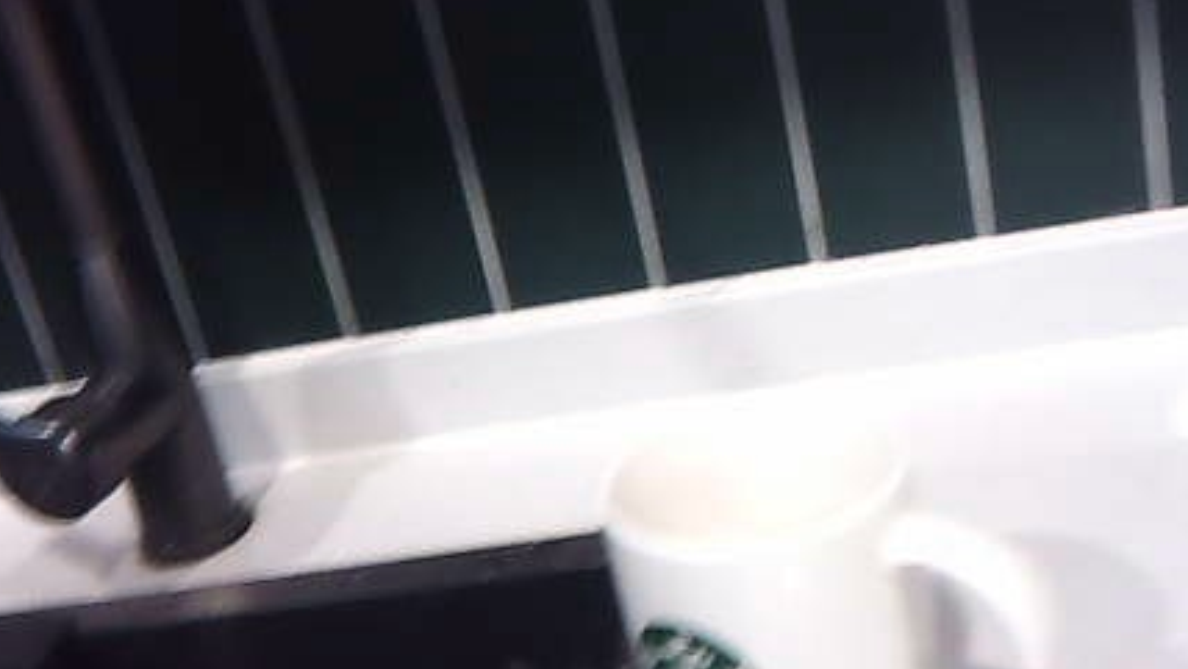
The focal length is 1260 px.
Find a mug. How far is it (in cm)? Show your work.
Pixel: (756, 564)
Opposite edges: (638, 665), (1025, 564)
Span in the image = sqrt((1025 - 638)^2 + (665 - 564)^2) = 400 px
Actual span ≈ 10.8 cm
Depth = focal length * actual span / span in the image = 1260 * 10.8 / 400 = 34.0 cm
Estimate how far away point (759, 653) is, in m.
0.318
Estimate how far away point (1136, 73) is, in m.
0.556
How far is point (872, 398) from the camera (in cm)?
57.9
